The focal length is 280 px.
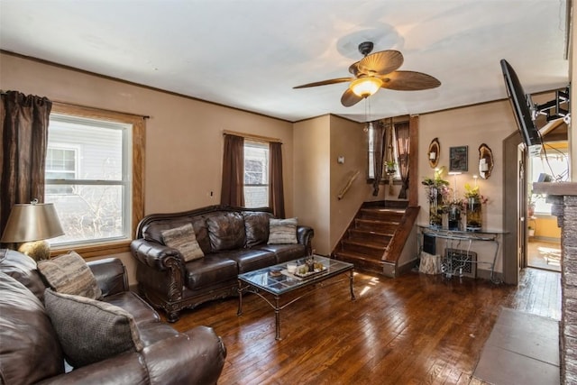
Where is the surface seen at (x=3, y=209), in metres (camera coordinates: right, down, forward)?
(-2.77, 0.17, 2.70)

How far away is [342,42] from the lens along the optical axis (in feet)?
8.34

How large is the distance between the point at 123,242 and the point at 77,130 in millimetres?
1441

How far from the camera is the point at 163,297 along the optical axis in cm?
297

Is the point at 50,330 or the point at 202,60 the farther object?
the point at 202,60

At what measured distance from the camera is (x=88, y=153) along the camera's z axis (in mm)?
3363

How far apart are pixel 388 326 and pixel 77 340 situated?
2.59 meters

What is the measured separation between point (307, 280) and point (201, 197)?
2.25 meters

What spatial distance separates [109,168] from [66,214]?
708mm

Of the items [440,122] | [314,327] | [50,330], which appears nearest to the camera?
[50,330]

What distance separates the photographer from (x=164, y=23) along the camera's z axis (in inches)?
90.2

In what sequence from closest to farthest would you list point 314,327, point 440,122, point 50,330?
point 50,330 → point 314,327 → point 440,122

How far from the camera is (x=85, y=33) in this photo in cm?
244

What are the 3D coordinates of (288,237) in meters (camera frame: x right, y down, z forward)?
(-0.01, 0.69, 4.26)

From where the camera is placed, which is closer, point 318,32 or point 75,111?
point 318,32

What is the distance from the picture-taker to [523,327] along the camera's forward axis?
2318mm

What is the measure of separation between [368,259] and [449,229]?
1.35 metres

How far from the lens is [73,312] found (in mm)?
1188

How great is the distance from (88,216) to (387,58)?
3659 mm

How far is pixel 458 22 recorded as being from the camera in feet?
7.36

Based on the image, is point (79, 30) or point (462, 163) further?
point (462, 163)

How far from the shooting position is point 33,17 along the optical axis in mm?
2221

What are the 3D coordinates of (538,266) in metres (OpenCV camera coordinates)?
(4.42, 1.30, 4.90)
